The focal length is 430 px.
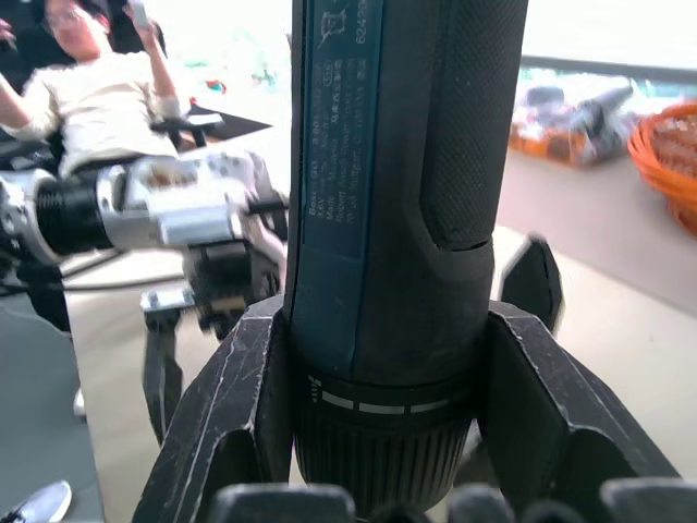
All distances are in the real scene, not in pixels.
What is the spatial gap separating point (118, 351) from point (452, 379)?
0.307 meters

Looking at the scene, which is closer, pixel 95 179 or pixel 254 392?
pixel 254 392

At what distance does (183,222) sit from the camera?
211 millimetres

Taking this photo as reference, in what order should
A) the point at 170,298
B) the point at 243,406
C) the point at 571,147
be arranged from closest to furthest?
the point at 243,406 < the point at 170,298 < the point at 571,147

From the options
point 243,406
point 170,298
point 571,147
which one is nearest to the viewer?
point 243,406

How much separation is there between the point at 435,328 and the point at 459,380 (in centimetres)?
1.4

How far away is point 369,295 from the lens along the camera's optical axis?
0.218 feet

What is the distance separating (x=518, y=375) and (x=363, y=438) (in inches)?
1.12

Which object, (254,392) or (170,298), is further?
(170,298)

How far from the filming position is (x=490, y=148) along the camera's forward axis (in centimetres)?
6.5

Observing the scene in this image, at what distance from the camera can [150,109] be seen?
1418 millimetres

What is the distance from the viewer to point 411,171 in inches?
2.44

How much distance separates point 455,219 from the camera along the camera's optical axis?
65mm

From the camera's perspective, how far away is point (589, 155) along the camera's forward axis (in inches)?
19.87

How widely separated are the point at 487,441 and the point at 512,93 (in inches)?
2.46

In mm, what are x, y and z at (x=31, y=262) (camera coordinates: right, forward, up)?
(-215, 286, -3)

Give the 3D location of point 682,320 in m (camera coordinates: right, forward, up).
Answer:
(0.236, 0.301, -0.045)

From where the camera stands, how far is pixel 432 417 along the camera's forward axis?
0.244 feet

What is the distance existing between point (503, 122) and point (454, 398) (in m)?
0.047

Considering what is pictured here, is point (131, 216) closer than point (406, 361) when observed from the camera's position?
No

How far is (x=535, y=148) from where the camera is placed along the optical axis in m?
0.552

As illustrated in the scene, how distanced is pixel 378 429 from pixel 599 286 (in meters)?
0.329

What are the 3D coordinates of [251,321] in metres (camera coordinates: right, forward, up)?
(-0.018, 0.079, -0.012)
